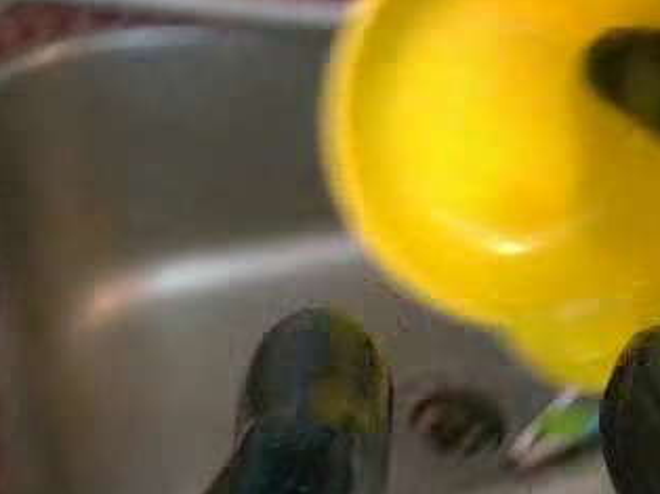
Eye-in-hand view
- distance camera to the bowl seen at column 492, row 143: 24.4cm
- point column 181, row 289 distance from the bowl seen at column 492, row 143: 26.1cm
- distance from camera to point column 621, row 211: 23.9cm
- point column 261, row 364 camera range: 9.5cm
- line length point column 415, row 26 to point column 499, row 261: 7.1cm
